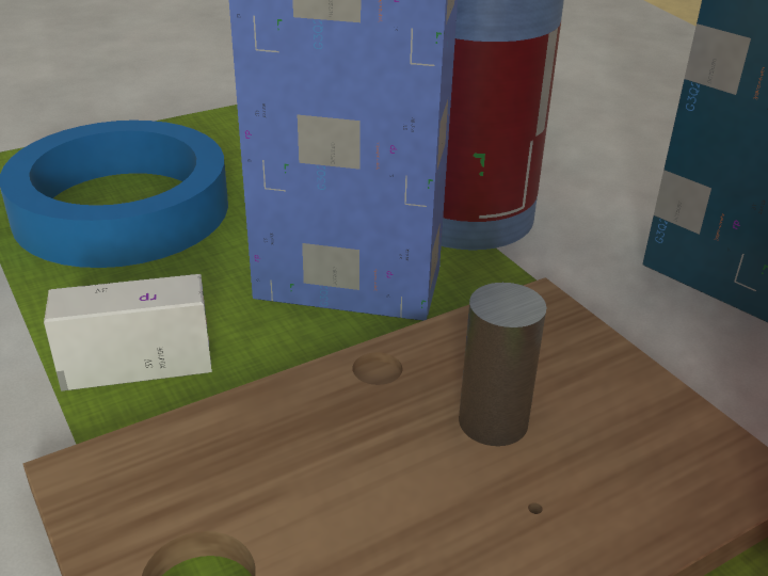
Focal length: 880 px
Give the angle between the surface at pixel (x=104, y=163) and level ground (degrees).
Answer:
About 90°.
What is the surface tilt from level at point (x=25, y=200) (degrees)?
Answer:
About 0°.
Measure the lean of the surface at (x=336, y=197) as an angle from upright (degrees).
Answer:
About 0°.
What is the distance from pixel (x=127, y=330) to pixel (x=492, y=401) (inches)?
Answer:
About 5 in.
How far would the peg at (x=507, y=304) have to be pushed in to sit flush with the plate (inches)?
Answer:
About 2 in.
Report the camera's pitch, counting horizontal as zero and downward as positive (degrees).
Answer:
About 35°.
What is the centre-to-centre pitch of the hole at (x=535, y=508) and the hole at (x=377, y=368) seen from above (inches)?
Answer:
About 3 in.
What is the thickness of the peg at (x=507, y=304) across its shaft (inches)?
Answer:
About 1 in.
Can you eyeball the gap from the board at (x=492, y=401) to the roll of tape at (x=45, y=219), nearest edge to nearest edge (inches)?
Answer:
About 4 in.
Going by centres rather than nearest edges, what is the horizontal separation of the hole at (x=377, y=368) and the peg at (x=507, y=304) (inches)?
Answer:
About 2 in.
